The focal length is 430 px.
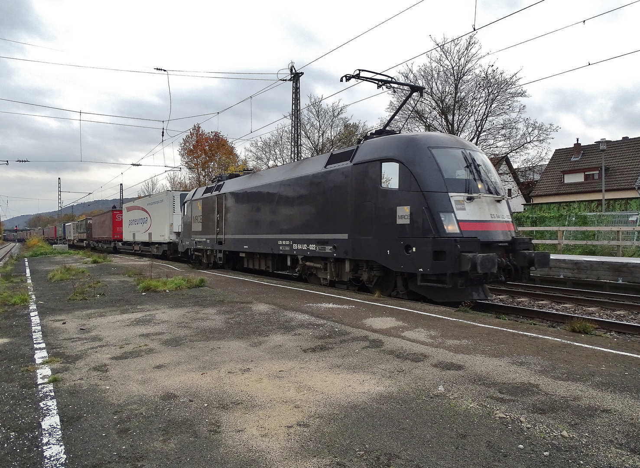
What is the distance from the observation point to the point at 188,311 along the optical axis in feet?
25.3

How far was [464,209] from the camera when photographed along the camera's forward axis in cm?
766

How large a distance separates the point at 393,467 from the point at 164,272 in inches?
538

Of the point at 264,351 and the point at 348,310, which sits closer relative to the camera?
the point at 264,351

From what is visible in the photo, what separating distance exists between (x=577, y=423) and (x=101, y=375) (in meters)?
4.37

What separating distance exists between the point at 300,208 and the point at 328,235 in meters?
1.41

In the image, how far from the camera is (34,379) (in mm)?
4355

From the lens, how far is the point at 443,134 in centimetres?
858

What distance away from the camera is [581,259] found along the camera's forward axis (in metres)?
12.7

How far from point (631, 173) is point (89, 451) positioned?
35.8m

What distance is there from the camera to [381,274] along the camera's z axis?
9.09 m

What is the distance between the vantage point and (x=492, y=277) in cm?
782

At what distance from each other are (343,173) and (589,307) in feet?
18.7

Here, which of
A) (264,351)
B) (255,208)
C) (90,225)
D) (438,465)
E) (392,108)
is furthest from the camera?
(90,225)

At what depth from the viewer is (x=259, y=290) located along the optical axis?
10.0 metres

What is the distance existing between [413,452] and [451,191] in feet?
18.2

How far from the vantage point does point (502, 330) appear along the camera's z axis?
5.99 m

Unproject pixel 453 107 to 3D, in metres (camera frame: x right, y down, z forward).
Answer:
(7.55, -7.17, 24.25)

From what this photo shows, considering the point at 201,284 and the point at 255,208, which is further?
the point at 255,208

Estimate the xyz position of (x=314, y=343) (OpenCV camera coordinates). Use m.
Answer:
(-0.07, 1.40, 5.47)

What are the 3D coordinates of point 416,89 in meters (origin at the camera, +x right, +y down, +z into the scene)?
(2.55, -3.82, 11.30)

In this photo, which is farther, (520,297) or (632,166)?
(632,166)

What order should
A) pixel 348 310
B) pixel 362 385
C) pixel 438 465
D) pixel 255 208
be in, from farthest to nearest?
1. pixel 255 208
2. pixel 348 310
3. pixel 362 385
4. pixel 438 465
